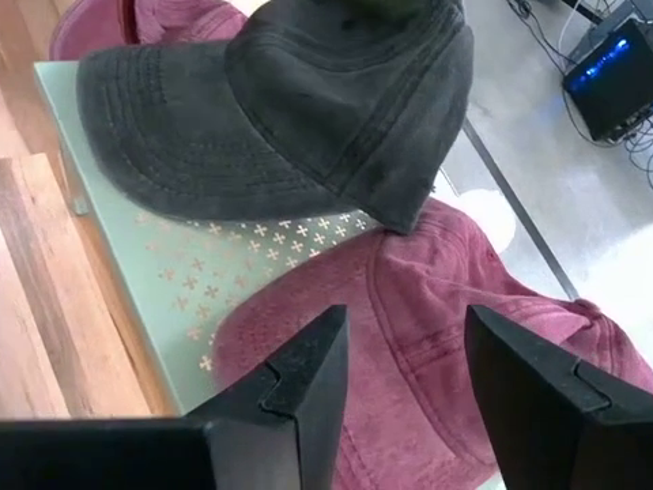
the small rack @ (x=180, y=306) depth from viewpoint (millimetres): 224
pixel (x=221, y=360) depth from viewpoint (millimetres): 199
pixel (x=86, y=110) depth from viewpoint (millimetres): 245
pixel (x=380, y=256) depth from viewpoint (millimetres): 227
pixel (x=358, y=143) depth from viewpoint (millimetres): 229
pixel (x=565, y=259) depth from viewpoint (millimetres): 1850
